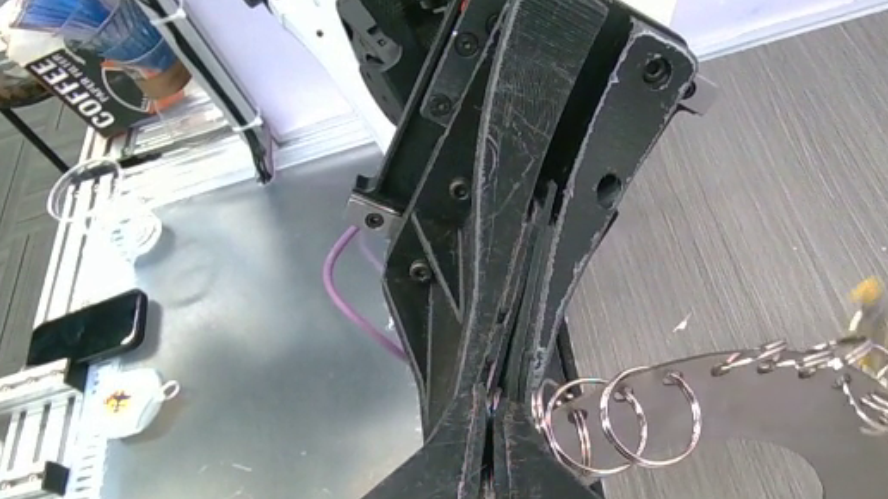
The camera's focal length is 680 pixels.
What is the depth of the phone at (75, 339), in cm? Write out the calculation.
Actual span: about 14.5 cm
Endpoints: (28, 357), (147, 314)
Apparent span = sqrt((147 - 28)^2 + (357 - 314)^2) = 127 px
Depth = focal length * actual span / apparent span = 680 * 14.5 / 127 = 77.6 cm
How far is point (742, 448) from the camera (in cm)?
53.2
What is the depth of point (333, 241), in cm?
73.8
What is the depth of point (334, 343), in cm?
66.9
